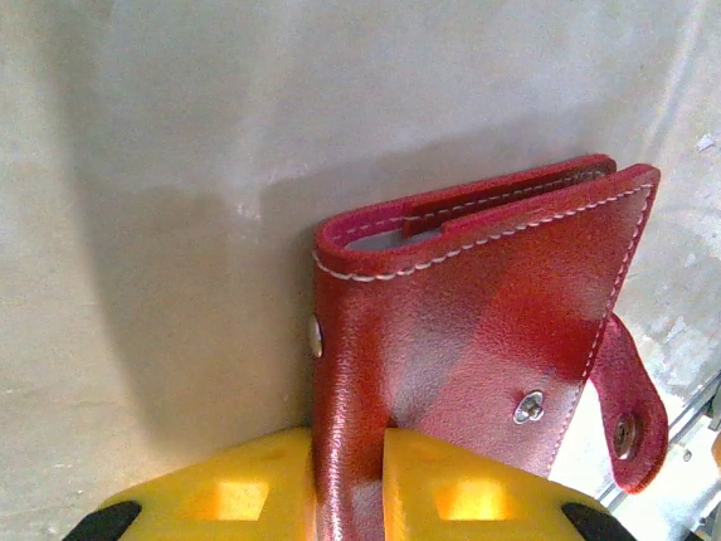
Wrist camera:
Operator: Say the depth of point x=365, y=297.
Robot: Approx. 0.066 metres.
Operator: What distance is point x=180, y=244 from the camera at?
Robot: Approx. 0.061 metres.
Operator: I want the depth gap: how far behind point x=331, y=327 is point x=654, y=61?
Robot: Approx. 0.039 metres.
